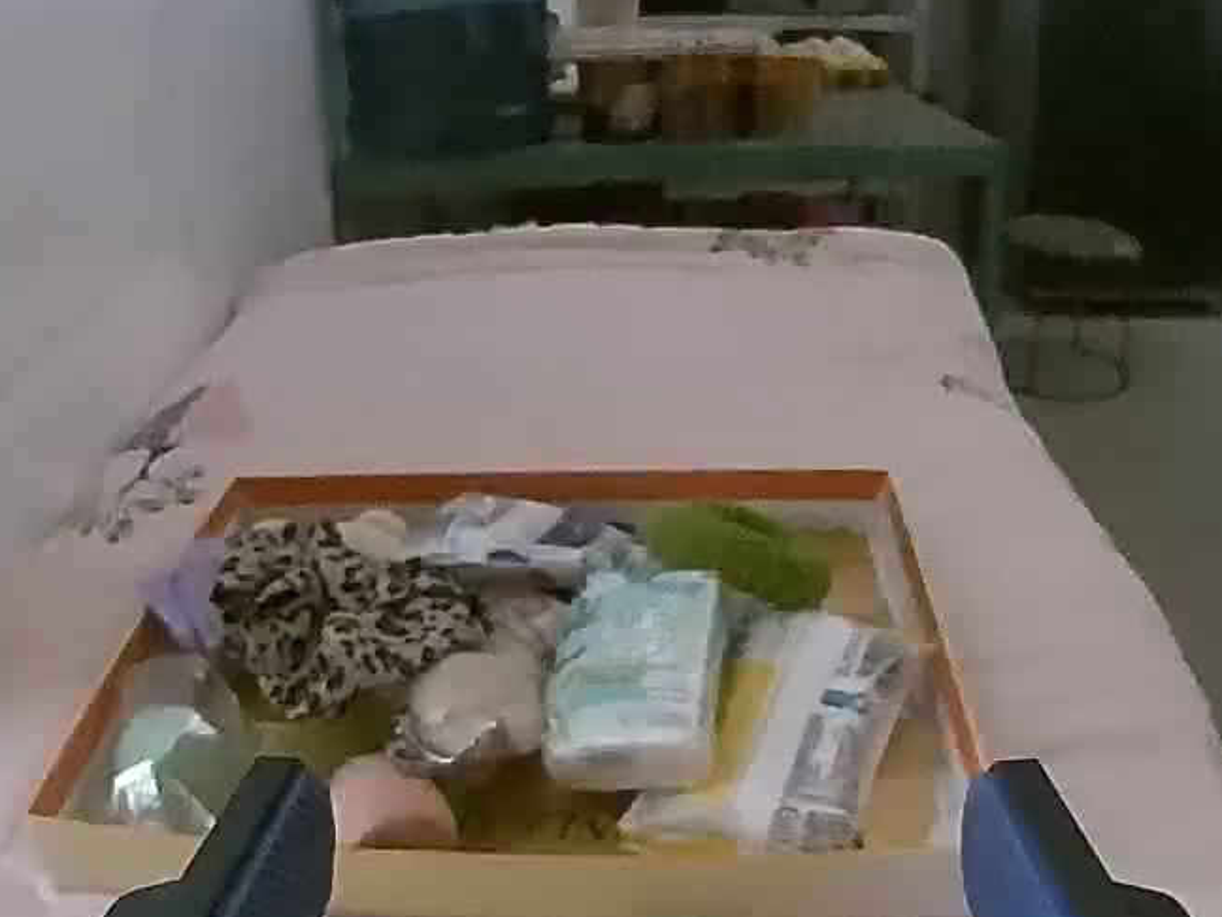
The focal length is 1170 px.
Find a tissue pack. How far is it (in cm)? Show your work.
Position in the image: (640, 680)
Edges: (553, 665), (720, 693)
Size in the image = √((720 − 553)² + (693 − 665)²) = 169 px
True size ≈ 5.3 cm
Distance from the camera = focal length × true size / size in the image = 1170 × 5.3 / 169 = 36.7 cm
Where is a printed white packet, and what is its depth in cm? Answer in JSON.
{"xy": [828, 727], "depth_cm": 36.2}
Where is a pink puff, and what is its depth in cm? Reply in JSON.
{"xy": [393, 797], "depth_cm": 32.1}
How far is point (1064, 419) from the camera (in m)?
1.900
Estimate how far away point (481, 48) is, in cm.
131.9
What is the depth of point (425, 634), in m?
0.369
